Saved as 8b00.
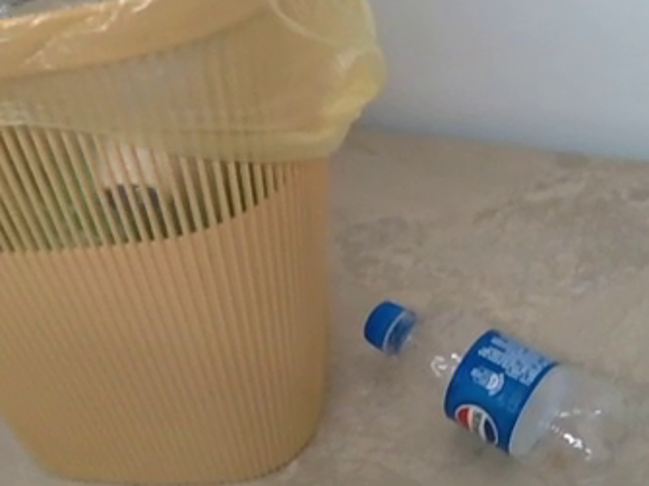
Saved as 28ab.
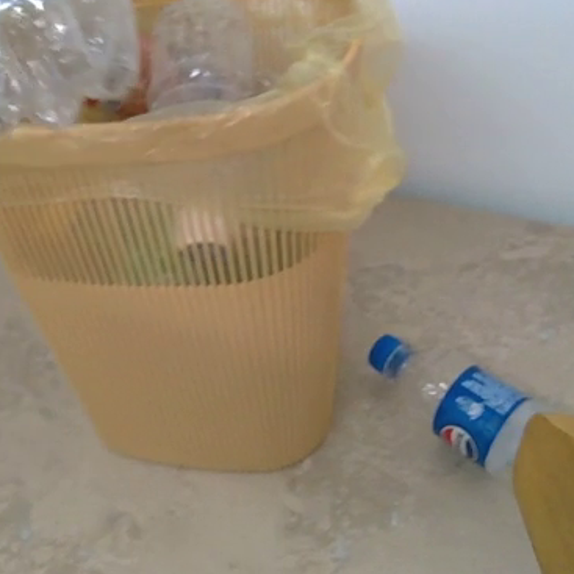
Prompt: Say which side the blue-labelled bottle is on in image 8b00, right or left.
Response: right

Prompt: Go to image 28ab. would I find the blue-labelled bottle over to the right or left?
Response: left

